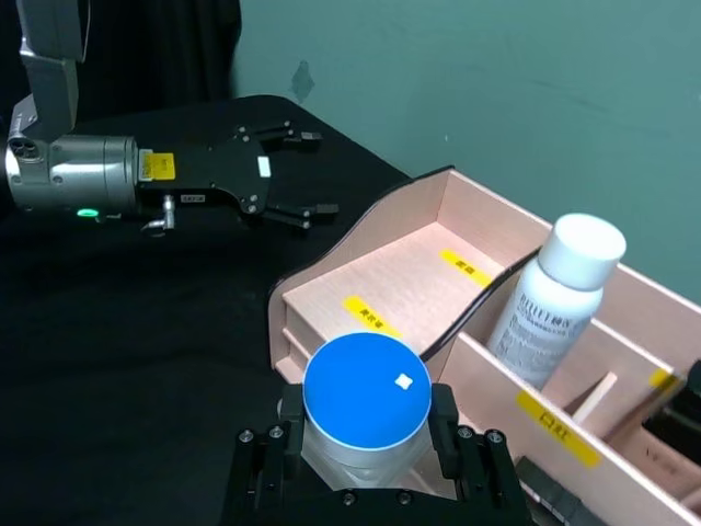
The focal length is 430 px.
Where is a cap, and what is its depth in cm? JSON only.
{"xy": [583, 249], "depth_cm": 21.0}
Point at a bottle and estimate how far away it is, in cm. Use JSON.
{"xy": [553, 301], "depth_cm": 22.7}
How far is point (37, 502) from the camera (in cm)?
27.3
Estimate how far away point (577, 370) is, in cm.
28.3
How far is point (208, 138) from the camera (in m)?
0.677
